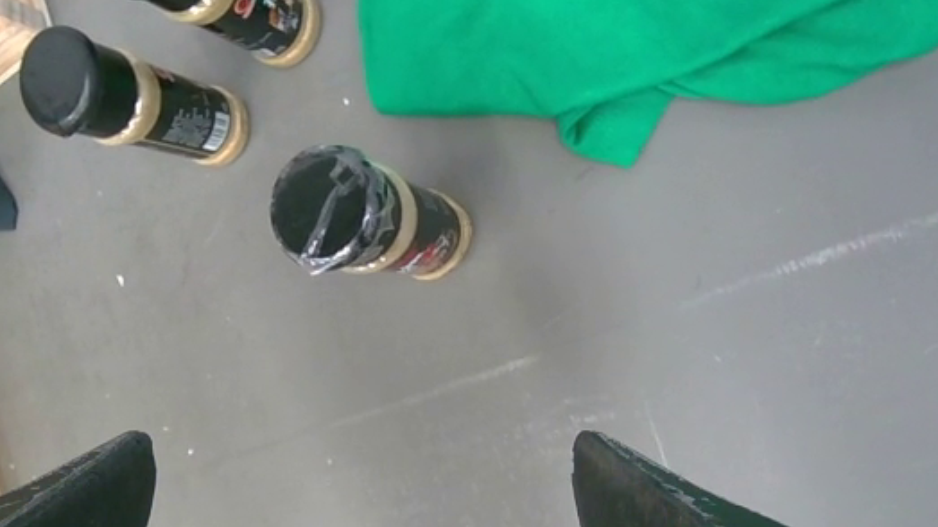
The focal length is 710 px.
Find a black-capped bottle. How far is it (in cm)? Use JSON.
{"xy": [83, 88], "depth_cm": 26.6}
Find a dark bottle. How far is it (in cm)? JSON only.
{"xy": [347, 214], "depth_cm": 22.3}
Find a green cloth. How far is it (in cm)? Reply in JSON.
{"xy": [581, 20], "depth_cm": 27.2}
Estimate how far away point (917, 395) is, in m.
0.253
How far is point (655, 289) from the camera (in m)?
0.287
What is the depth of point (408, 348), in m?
0.335
